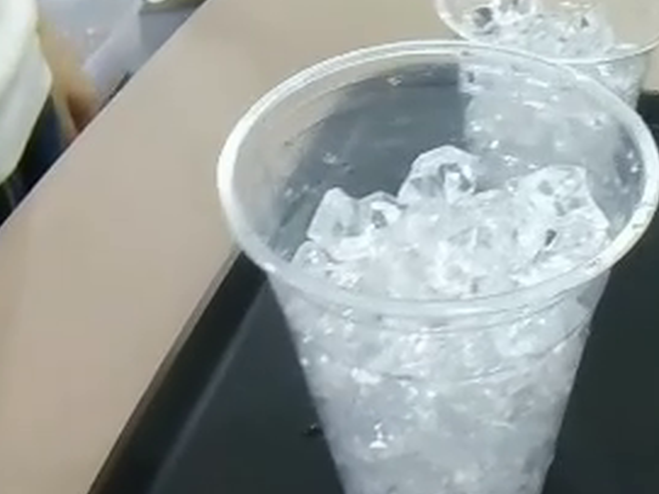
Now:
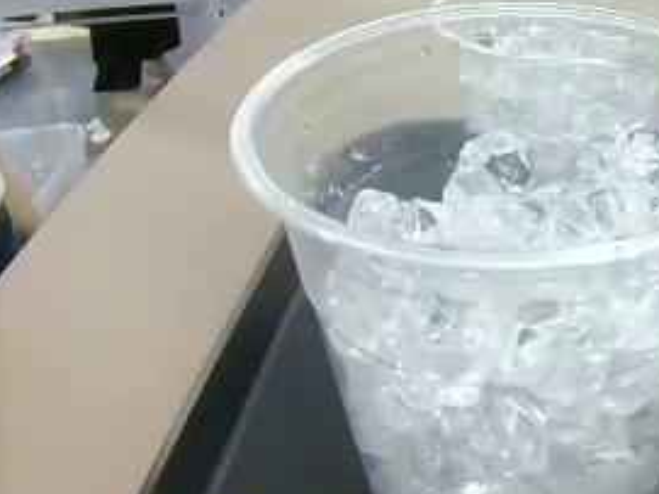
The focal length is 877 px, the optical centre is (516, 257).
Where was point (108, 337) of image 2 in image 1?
[136, 240]
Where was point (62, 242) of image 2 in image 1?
[103, 146]
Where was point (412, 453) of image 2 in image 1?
[342, 405]
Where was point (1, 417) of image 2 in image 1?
[38, 306]
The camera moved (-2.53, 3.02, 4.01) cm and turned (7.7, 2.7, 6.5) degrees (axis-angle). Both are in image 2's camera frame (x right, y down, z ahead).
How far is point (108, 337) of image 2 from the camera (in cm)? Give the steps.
In image 1: (136, 240)
Lens distortion: too large to triangulate
Estimated depth: about 31.6 cm
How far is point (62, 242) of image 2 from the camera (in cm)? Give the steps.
In image 1: (103, 146)
Lens distortion: too large to triangulate
Estimated depth: about 36.6 cm
